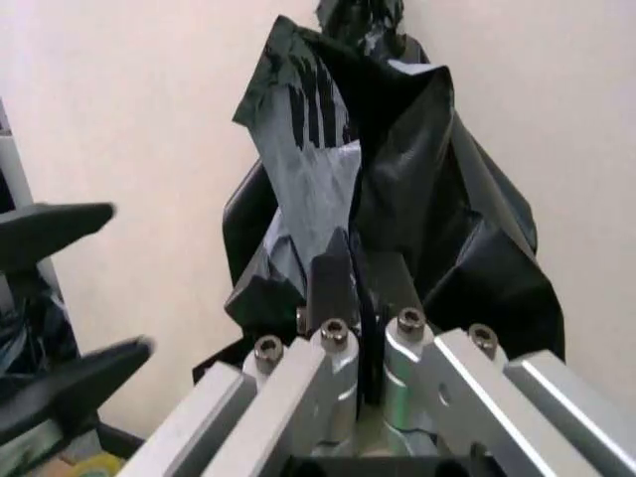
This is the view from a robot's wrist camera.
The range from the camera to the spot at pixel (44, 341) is 88.6 centimeters.
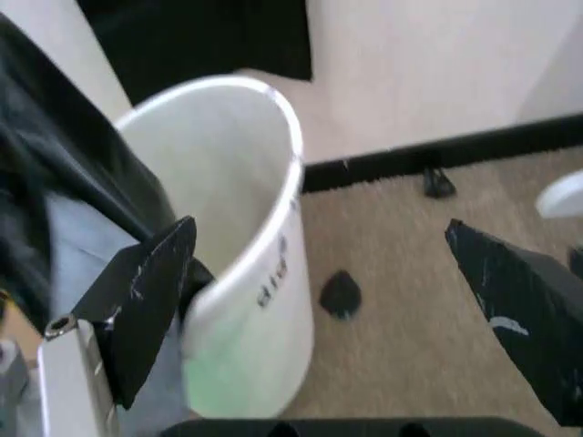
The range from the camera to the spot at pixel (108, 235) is 16.5 centimeters.
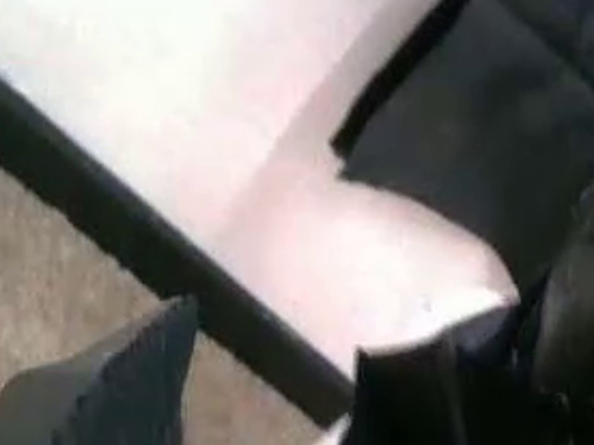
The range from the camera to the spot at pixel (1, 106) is 49.2 centimeters.
